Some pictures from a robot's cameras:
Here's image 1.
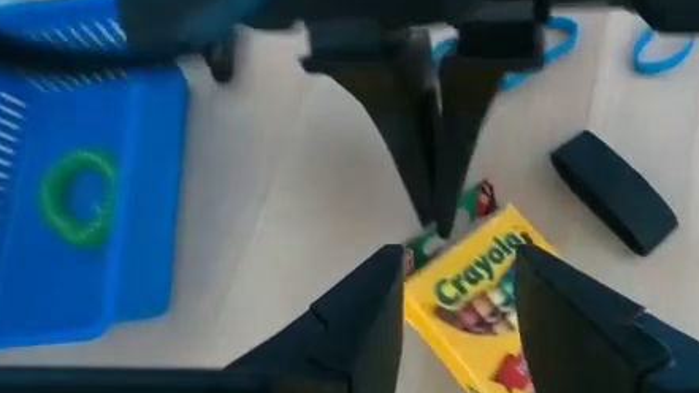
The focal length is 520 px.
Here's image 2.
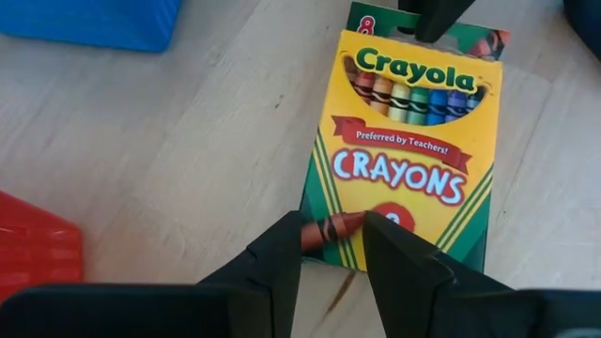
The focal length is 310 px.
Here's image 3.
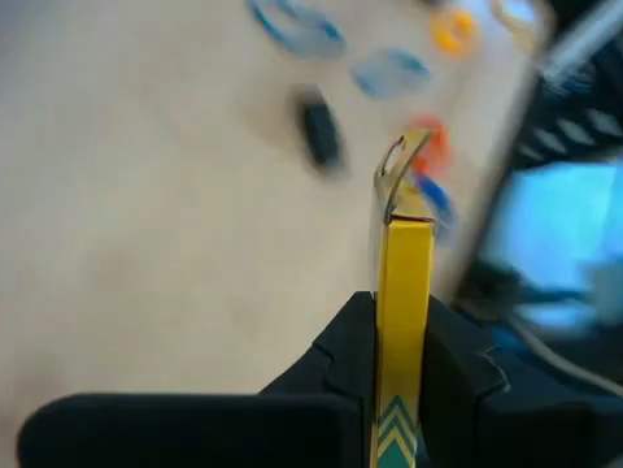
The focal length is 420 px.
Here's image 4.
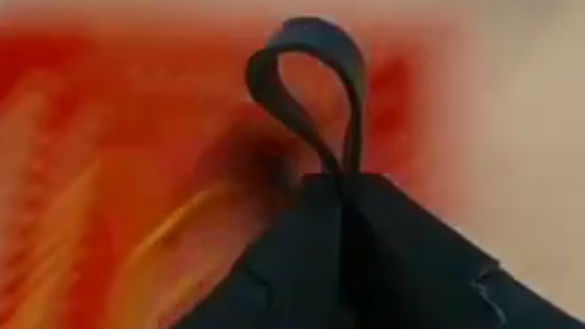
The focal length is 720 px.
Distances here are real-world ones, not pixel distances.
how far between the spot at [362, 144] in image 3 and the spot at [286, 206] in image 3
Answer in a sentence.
The spot at [362, 144] in image 3 and the spot at [286, 206] in image 3 sit about 0.089 meters from each other.

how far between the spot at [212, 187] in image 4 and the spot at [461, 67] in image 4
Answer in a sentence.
A string stretched from the spot at [212, 187] in image 4 to the spot at [461, 67] in image 4 would measure 0.080 meters.

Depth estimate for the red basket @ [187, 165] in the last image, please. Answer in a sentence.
Along the camera's viewing axis, the red basket @ [187, 165] in the last image is 0.211 meters out.

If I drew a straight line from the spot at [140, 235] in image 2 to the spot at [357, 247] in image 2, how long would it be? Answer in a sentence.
The real-world distance between the spot at [140, 235] in image 2 and the spot at [357, 247] in image 2 is approximately 0.089 meters.

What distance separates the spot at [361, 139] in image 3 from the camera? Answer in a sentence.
The camera is separated from the spot at [361, 139] in image 3 by 0.341 meters.

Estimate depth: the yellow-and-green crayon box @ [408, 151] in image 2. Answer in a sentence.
The yellow-and-green crayon box @ [408, 151] in image 2 has a depth from the camera of 0.117 meters.

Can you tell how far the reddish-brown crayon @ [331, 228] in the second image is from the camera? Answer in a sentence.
Looking through the camera, the reddish-brown crayon @ [331, 228] in the second image is about 0.110 meters away.

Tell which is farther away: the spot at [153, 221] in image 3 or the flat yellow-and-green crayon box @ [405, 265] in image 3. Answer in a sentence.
Measured from the camera, the farther of the spot at [153, 221] in image 3 and the flat yellow-and-green crayon box @ [405, 265] in image 3 is the spot at [153, 221] in image 3.

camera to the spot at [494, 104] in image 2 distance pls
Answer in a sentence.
The scene depth at the spot at [494, 104] in image 2 is 0.122 meters.

